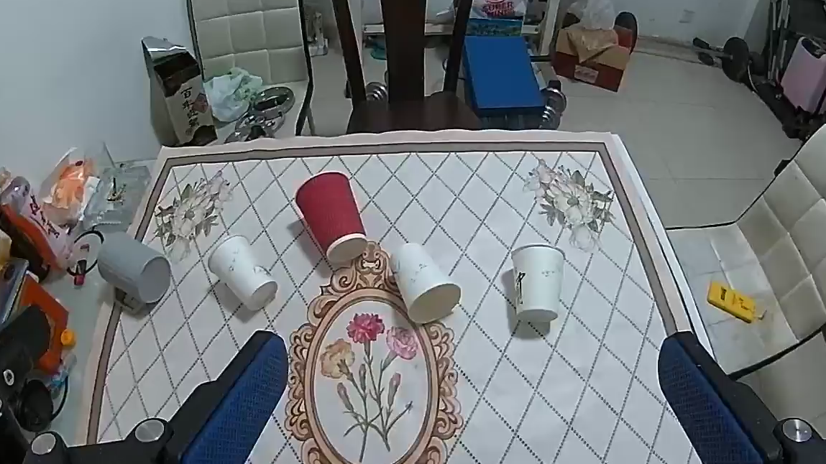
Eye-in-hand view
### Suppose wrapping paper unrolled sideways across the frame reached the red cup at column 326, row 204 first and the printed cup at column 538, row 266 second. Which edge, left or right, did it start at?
left

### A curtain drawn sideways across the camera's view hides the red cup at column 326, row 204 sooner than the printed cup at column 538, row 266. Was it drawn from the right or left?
left

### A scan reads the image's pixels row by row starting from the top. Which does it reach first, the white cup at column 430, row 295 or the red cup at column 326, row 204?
the red cup

